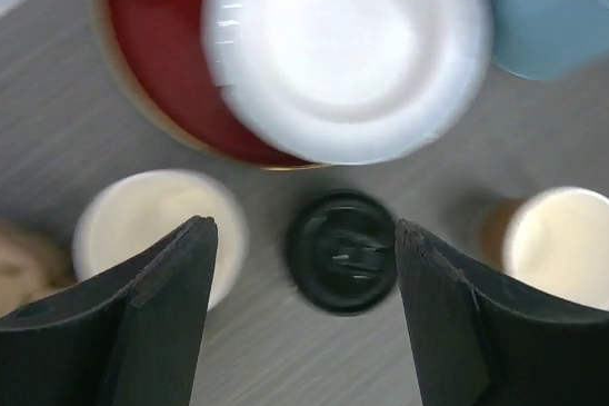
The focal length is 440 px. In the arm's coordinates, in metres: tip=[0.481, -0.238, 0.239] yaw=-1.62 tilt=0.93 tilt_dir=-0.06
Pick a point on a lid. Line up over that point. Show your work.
Lid: pixel (339, 251)
Going straight down, the gripper lands at: (303, 208)
Error right in the image ~ 0.024 m
Error up in the image ~ -0.030 m
Image right, in the arm's axes = (cos(yaw), sin(yaw)) = (cos(-1.62), sin(-1.62)) = (-0.049, -0.999)
Image up, in the arm's axes = (-sin(yaw), cos(yaw)) = (0.999, -0.049)
Move = error right * image right + error up * image up = 0.024 * (-0.049, -0.999) + (-0.030) * (0.999, -0.049) = (-0.031, -0.023) m
New position = tip + move = (0.481, -0.238) + (-0.031, -0.023) = (0.450, -0.261) m
Distance to move = sqrt((-0.031)**2 + (-0.023)**2) = 0.039 m
Lined up before moving (within 0.02 m)? 0.039 >= 0.02, so no
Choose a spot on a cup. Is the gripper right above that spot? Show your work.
Cup: pixel (566, 241)
Going straight down, the gripper lands at: (303, 208)
Error right in the image ~ 0.205 m
Error up in the image ~ -0.028 m
Image right, in the arm's axes = (cos(yaw), sin(yaw)) = (cos(-1.62), sin(-1.62)) = (-0.049, -0.999)
Image up, in the arm's axes = (-sin(yaw), cos(yaw)) = (0.999, -0.049)
Move = error right * image right + error up * image up = 0.205 * (-0.049, -0.999) + (-0.028) * (0.999, -0.049) = (-0.038, -0.203) m
New position = tip + move = (0.481, -0.238) + (-0.038, -0.203) = (0.443, -0.441) m
Distance to move = sqrt((-0.038)**2 + (-0.203)**2) = 0.207 m
Lined up (within 0.02 m)? 0.207 >= 0.02, so no
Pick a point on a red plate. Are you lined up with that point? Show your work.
Red plate: pixel (149, 23)
Going straight down, the gripper lands at: (303, 208)
Error right in the image ~ -0.127 m
Error up in the image ~ 0.150 m
Image right, in the arm's axes = (cos(yaw), sin(yaw)) = (cos(-1.62), sin(-1.62)) = (-0.049, -0.999)
Image up, in the arm's axes = (-sin(yaw), cos(yaw)) = (0.999, -0.049)
Move = error right * image right + error up * image up = -0.127 * (-0.049, -0.999) + 0.150 * (0.999, -0.049) = (0.156, 0.120) m
New position = tip + move = (0.481, -0.238) + (0.156, 0.120) = (0.637, -0.118) m
Distance to move = sqrt(0.156**2 + 0.120**2) = 0.197 m
Lined up (within 0.02 m)? 0.197 >= 0.02, so no
